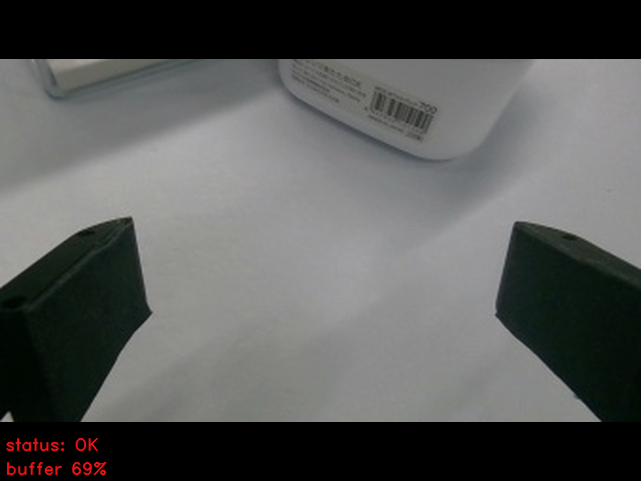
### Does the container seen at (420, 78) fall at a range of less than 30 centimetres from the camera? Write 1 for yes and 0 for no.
1

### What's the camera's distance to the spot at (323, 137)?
Approx. 19.0 centimetres

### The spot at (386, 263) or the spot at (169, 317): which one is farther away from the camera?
The spot at (386, 263)

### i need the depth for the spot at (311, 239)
Approx. 15.5 centimetres

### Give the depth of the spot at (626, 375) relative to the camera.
Approx. 6.9 centimetres

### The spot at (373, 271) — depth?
Approx. 15.0 centimetres

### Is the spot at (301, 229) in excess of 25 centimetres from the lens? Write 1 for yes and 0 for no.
0

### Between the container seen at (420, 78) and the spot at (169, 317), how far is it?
Approx. 12.8 centimetres

